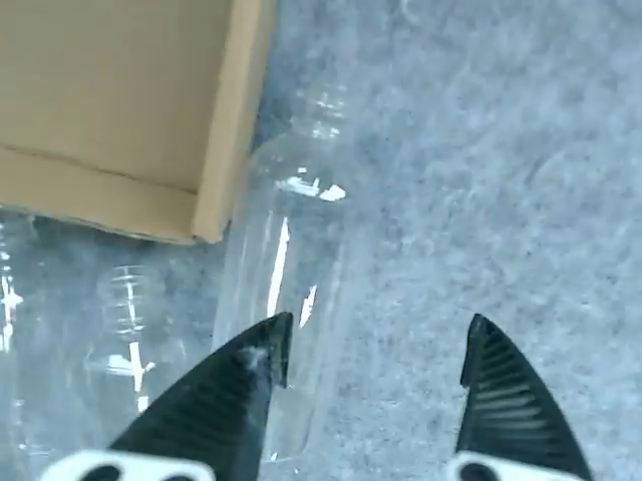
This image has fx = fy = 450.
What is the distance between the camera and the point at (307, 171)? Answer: Close to 147 millimetres.
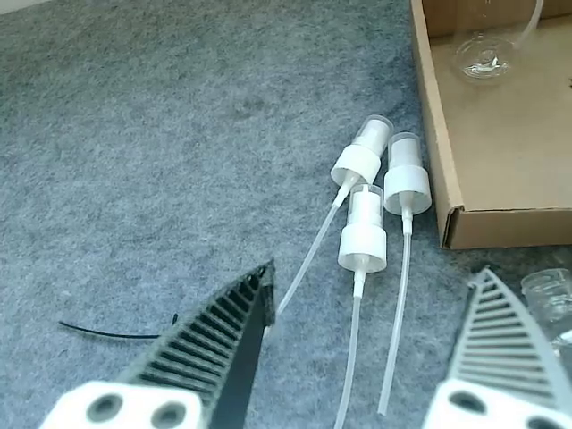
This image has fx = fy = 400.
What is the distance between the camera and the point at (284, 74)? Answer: Close to 281 millimetres.
